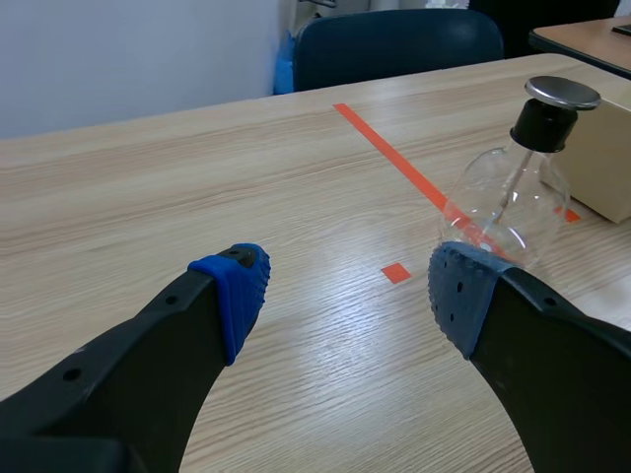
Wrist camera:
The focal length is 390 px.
(1) Quick one: depth of point (452, 262)? (in centimetres)
Solution: roughly 12.3 centimeters
(2) Which one is less deep in the scene, point (375, 105) or point (5, 169)?
Solution: point (5, 169)
(3) Which object, point (138, 90) or point (6, 119), has more distance to the camera?
Solution: point (138, 90)
(4) am i right that point (36, 165) is further from camera than point (69, 96)
Write 1 for yes and 0 for no.
Solution: 0
(5) Checking: how far is point (375, 105) from point (36, 165)? (in centimetres)
Solution: roughly 45.0 centimeters
